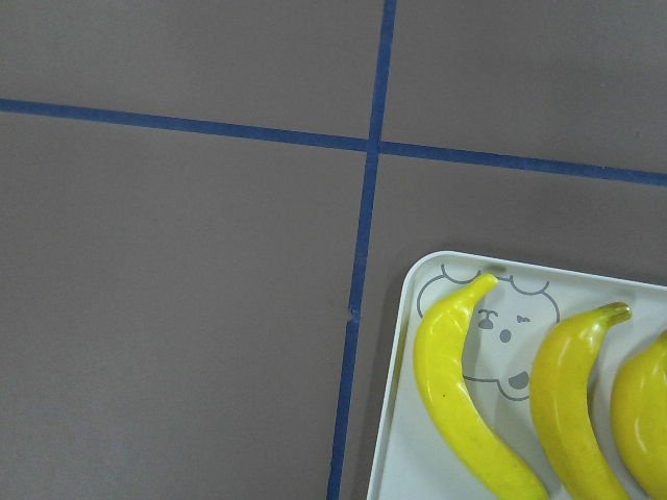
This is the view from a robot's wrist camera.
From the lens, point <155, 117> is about 0.387 metres away.
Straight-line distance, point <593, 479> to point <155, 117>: 0.434 metres.
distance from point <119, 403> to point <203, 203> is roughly 0.178 metres
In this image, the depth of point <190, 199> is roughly 0.390 metres.
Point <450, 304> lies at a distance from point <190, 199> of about 0.220 metres.
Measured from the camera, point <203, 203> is 0.390 metres away.
